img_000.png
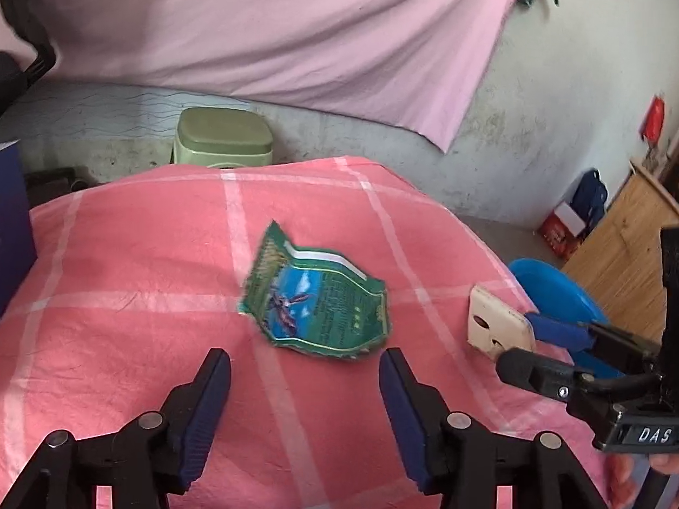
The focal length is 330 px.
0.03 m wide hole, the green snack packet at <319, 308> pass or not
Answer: no
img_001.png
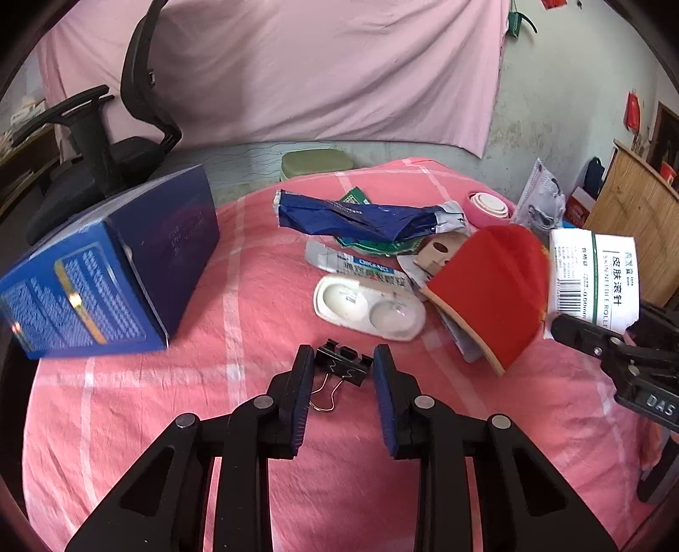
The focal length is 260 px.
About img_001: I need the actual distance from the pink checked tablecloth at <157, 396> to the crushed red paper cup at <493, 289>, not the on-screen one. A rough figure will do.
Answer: I get 0.17 m.
